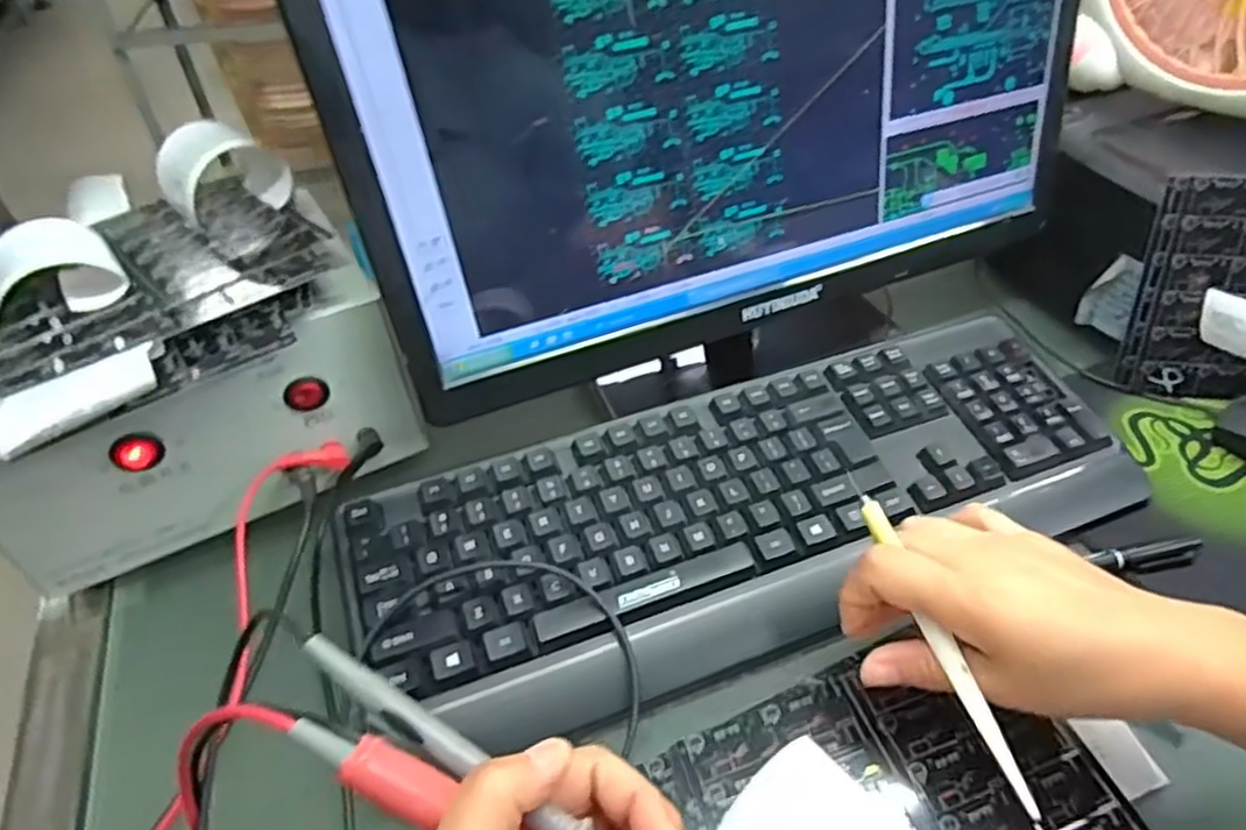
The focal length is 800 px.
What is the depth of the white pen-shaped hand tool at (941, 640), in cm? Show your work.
Opposite edges: (861, 496), (1040, 825)
True size across the line of sight ~ 15.5 cm
Size in the image = sqrt((1040 - 861)**2 + (825 - 496)**2) = 375 px
Distance from the camera = focal length * true size / size in the image = 800 * 15.5 / 375 = 33.1 cm
